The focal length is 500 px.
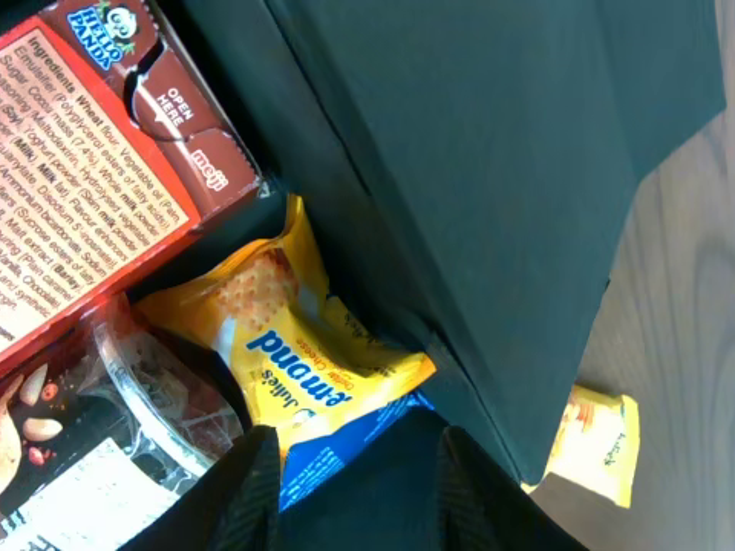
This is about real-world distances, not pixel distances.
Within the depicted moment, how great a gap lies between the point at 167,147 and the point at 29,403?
0.07m

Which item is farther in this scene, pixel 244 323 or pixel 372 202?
pixel 244 323

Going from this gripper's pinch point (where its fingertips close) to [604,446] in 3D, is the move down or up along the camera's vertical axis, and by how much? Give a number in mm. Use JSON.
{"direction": "down", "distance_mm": 65}

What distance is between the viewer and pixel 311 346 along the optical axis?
0.465 ft

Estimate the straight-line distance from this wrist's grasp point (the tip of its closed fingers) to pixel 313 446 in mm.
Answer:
79

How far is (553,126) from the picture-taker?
0.604ft

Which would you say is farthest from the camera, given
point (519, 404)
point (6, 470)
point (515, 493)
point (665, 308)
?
point (665, 308)

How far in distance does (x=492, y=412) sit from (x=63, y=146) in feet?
0.45

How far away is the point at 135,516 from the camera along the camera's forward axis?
0.12 metres

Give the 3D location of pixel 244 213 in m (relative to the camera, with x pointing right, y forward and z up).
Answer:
(-0.038, 0.154, 0.019)

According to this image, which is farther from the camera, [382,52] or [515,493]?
[382,52]

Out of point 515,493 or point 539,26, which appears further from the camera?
point 539,26

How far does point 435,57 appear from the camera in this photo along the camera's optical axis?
0.415ft

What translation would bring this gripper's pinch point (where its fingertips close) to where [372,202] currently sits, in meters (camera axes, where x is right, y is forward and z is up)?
(0.005, 0.021, 0.051)

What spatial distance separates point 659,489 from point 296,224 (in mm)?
394

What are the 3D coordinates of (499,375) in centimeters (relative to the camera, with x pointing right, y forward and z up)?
(4.1, 15.5, -3.1)

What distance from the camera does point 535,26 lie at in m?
0.17

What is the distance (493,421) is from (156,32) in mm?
142

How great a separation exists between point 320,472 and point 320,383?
49 mm

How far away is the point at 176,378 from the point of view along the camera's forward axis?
0.13 metres

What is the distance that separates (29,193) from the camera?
0.354 feet

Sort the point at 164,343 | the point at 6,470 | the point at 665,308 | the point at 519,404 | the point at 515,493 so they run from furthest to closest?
1. the point at 665,308
2. the point at 519,404
3. the point at 164,343
4. the point at 6,470
5. the point at 515,493

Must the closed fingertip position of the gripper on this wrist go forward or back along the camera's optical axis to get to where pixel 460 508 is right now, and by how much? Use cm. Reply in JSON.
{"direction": "back", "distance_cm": 1.9}

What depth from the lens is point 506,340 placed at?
0.518ft

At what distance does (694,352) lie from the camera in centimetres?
35.5

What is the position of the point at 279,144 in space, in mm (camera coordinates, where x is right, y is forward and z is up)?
(-24, 133, 35)

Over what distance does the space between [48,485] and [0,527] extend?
1.3 cm
